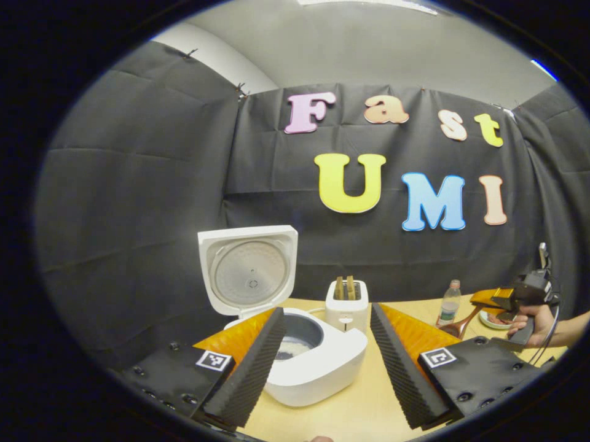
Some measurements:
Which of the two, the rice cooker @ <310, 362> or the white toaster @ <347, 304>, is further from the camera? The white toaster.
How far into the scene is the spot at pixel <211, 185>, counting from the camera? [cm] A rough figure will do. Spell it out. Ninety-nine centimetres.
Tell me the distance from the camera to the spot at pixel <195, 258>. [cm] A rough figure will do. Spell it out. Eighty-eight centimetres.
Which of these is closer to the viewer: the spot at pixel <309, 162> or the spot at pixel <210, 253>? The spot at pixel <210, 253>.
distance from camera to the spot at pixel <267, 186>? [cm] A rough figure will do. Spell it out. One hundred two centimetres.
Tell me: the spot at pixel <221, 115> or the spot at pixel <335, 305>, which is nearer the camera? The spot at pixel <335, 305>.
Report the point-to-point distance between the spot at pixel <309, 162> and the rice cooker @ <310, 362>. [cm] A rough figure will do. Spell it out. Ninety-five centimetres.
